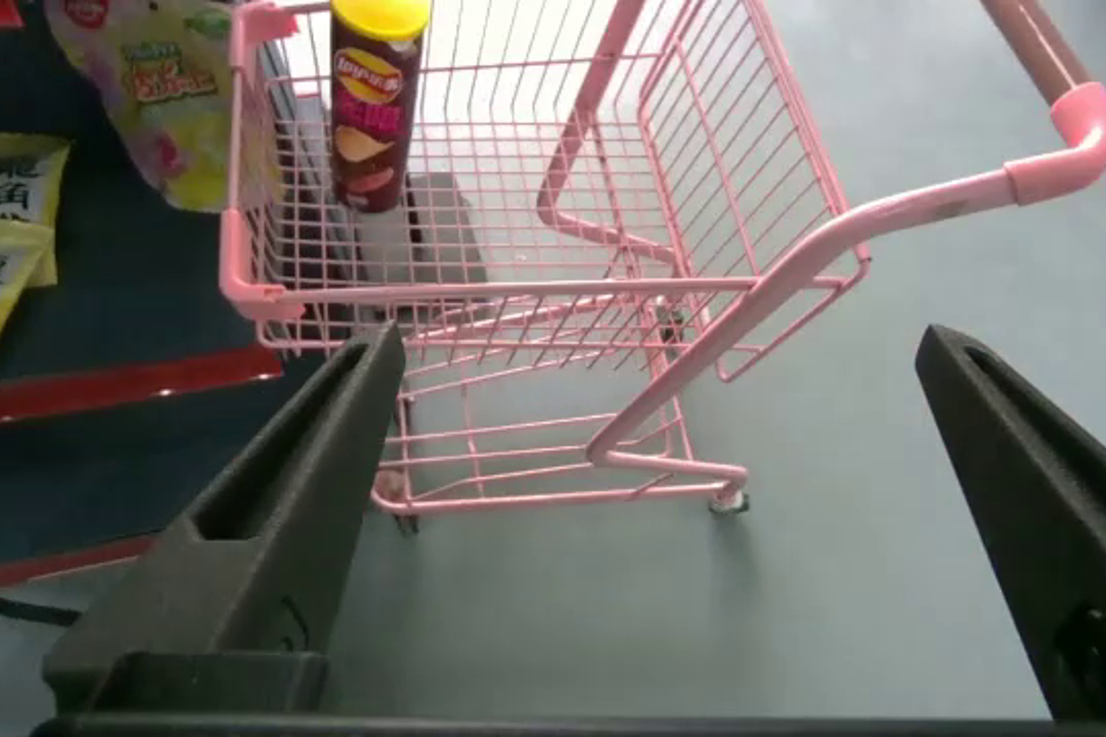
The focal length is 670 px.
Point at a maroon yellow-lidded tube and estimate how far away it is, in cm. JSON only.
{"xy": [377, 113], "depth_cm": 53.8}
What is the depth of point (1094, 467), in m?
0.082
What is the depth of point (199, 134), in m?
0.660
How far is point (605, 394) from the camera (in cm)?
127.9
